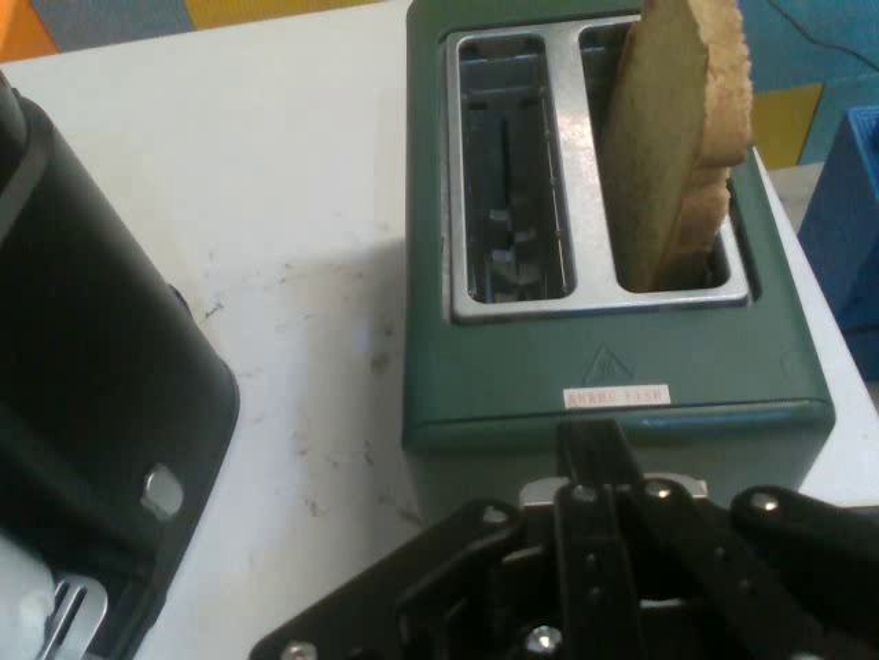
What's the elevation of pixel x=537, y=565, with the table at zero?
approximately 0.237 m
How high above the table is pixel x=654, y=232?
approximately 0.139 m
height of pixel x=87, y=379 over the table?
approximately 0.116 m
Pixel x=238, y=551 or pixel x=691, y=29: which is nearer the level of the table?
pixel x=238, y=551
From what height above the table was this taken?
approximately 0.374 m
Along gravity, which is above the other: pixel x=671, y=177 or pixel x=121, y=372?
pixel x=671, y=177
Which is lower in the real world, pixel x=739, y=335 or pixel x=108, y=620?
pixel x=108, y=620
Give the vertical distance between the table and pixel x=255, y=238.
approximately 0.000 m
